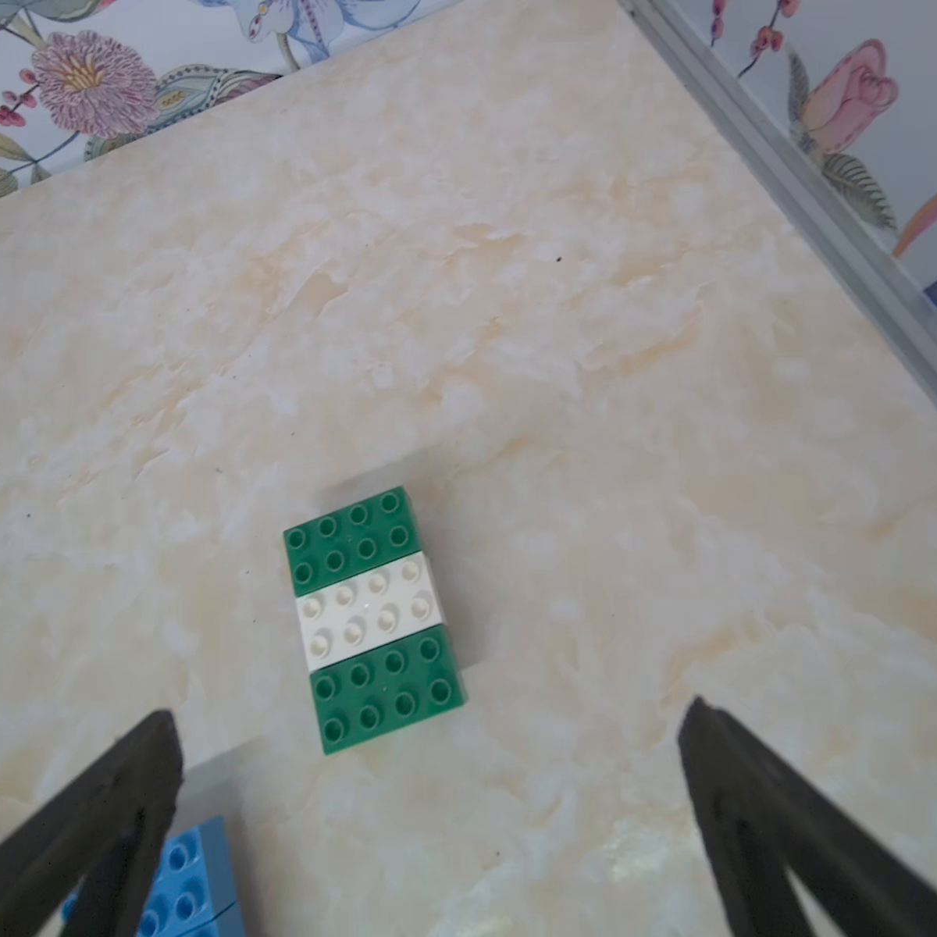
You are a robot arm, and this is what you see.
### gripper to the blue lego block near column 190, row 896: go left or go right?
Left

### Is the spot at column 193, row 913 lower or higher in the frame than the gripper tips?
Lower

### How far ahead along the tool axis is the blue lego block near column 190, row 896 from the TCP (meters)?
Around 0.052 m

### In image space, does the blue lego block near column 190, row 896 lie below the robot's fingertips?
Yes

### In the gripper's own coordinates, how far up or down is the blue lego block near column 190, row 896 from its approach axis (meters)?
Down 0.157 m

